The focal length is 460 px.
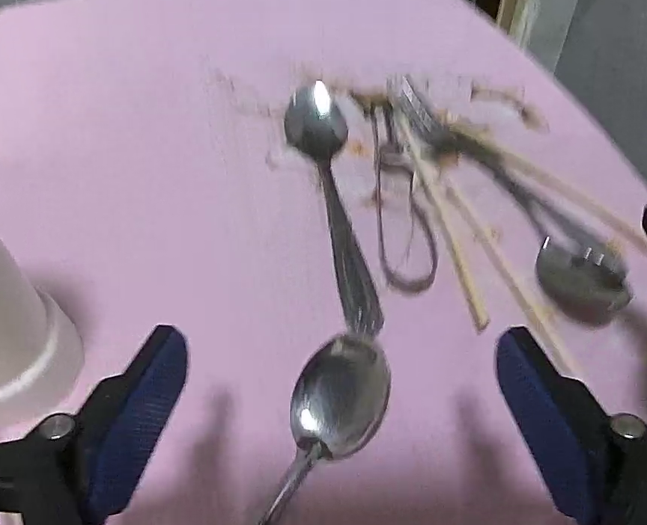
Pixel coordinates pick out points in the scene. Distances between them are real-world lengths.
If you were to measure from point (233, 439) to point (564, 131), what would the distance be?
27.4 centimetres

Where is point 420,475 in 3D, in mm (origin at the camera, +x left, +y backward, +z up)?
(-33, -147, -75)

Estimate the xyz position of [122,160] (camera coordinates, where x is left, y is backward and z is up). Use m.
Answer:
(0.117, -0.243, 0.056)

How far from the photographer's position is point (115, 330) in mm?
181

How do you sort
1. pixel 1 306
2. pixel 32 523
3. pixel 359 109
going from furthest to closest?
pixel 359 109
pixel 1 306
pixel 32 523

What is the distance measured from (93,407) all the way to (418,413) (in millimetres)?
117

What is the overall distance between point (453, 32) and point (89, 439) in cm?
39.1

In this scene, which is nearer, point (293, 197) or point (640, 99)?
point (293, 197)

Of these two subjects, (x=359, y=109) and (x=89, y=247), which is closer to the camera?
(x=89, y=247)

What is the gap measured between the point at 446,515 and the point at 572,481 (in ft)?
0.28

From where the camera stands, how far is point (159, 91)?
284 millimetres

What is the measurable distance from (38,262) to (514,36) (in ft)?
2.94

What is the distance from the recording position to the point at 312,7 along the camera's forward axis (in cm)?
35.3

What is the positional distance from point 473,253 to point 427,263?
0.02m

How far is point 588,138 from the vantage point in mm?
271

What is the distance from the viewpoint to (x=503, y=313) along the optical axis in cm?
18.6

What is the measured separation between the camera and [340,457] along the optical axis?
0.15m

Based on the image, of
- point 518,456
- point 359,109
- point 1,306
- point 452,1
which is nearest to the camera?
point 1,306

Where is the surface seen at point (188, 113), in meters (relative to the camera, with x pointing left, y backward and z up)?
(0.086, -0.272, 0.093)

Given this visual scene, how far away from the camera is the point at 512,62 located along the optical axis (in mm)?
322

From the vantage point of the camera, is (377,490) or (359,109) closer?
(377,490)

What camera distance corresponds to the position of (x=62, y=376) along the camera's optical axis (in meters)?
0.16

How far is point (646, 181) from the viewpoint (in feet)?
2.20
